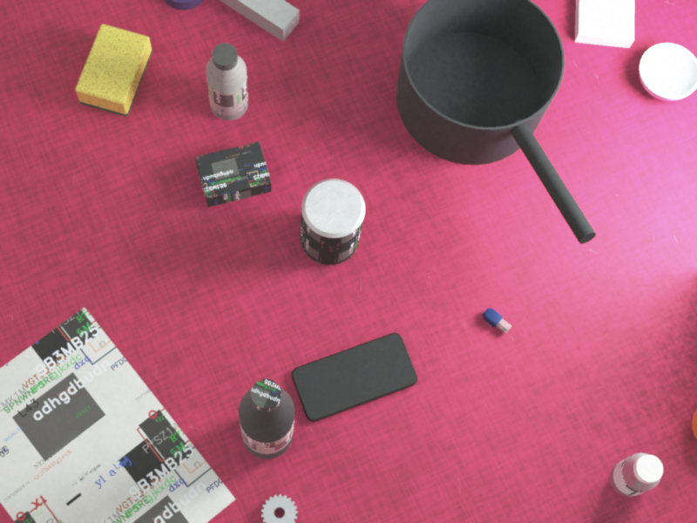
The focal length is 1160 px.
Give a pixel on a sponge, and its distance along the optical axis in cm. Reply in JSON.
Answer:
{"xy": [114, 70], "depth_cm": 146.6}

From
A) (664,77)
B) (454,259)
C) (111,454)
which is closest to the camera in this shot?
(111,454)

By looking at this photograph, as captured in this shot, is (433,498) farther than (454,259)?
No

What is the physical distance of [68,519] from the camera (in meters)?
1.33

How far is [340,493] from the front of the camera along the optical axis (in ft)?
4.45

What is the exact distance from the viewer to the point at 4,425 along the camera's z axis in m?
1.36

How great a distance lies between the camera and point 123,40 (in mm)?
1480

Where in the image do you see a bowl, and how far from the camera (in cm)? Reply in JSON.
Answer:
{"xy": [668, 71], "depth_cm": 155.2}

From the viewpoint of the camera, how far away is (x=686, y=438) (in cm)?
140.1

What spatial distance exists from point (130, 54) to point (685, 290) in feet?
2.50

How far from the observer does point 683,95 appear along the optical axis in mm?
1510

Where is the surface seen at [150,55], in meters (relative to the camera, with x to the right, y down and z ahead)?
(-0.259, -0.269, 1.513)

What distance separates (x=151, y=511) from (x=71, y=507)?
91mm

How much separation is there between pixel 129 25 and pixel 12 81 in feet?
0.55

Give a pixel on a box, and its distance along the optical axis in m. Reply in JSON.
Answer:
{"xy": [233, 173], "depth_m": 1.438}

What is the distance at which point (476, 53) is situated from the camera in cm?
154.4

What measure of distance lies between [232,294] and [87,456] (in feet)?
0.84

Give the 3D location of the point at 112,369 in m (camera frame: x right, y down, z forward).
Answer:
(-0.281, 0.128, 1.385)

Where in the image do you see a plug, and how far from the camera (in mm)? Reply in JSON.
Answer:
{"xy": [496, 320], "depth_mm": 1418}

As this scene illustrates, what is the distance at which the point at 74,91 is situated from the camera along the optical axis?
149.6cm
